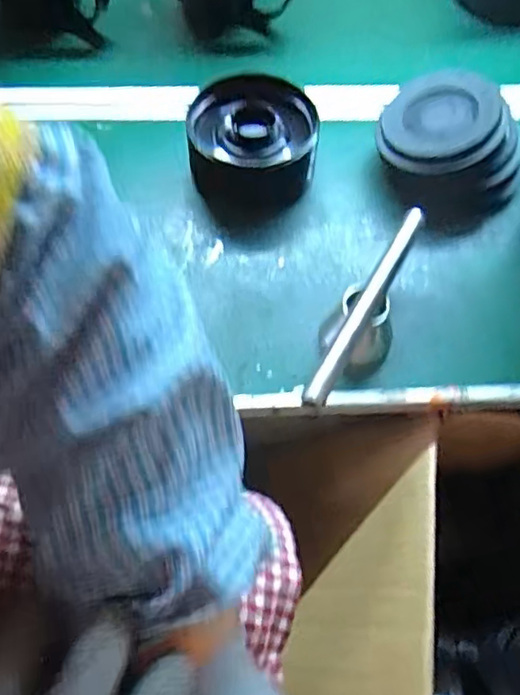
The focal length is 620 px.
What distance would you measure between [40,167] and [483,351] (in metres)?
0.460

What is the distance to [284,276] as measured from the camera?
0.567 metres

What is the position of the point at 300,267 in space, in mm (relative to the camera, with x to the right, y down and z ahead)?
(39, -75, 576)

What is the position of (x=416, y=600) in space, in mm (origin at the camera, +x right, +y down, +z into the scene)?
(119, 190, 470)

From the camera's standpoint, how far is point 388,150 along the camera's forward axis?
0.597m

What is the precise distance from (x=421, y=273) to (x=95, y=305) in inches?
15.93

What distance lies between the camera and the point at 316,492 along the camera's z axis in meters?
0.601

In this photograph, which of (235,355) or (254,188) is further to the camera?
(254,188)

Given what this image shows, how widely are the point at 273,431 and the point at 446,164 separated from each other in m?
0.311

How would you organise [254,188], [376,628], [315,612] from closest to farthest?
[376,628], [315,612], [254,188]

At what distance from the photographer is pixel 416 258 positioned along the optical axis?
1.872 ft

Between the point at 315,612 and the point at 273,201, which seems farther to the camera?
the point at 273,201

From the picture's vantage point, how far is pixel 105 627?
9.35 inches

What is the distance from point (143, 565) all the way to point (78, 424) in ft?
0.200

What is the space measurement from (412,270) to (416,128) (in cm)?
13.9

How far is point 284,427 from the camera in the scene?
0.644 meters

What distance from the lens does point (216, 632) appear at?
268 millimetres

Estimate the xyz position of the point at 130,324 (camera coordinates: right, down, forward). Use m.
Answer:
(-0.050, -0.009, 0.241)

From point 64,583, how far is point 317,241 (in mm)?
420

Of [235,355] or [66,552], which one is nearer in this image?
[66,552]

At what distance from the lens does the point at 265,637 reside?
36.2cm

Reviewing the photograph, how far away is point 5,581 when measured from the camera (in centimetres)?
33.5

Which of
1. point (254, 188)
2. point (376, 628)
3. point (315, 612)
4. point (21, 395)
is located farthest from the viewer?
point (254, 188)
